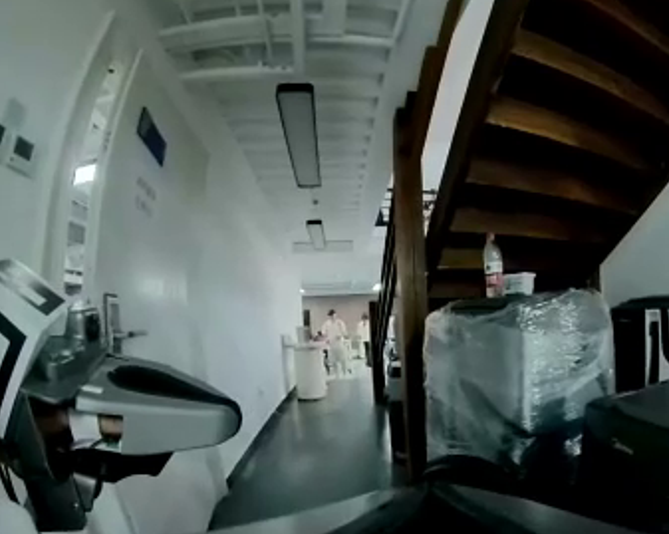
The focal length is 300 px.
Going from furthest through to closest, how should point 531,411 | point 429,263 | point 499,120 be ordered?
1. point 429,263
2. point 499,120
3. point 531,411

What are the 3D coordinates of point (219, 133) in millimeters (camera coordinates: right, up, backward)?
(-836, 945, -2187)

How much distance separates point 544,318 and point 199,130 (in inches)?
81.89

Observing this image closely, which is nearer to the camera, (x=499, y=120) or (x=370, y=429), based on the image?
(x=499, y=120)

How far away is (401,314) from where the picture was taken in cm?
163.1

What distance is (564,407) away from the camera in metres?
0.607

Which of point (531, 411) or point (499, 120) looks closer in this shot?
point (531, 411)

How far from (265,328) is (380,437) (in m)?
1.671

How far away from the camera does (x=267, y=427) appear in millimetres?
2967

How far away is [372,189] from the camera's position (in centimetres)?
351.0

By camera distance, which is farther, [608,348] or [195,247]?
[195,247]

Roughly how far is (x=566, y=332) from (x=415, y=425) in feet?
3.672

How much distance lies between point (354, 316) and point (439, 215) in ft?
15.819

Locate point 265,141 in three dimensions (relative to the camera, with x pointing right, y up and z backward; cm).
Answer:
(-60.4, 104.7, -261.7)

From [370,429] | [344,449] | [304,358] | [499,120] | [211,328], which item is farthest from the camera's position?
[304,358]

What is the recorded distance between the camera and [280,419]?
324.3 cm

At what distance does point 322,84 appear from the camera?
197.1cm

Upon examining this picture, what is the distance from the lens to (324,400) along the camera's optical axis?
13.377 ft

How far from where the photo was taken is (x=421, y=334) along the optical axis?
1578 millimetres

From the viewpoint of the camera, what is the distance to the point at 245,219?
2849 mm

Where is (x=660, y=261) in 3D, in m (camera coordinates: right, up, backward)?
(1.765, 0.151, -1.065)

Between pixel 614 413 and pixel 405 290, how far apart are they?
4.447 ft

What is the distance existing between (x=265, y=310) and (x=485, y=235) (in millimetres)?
2538
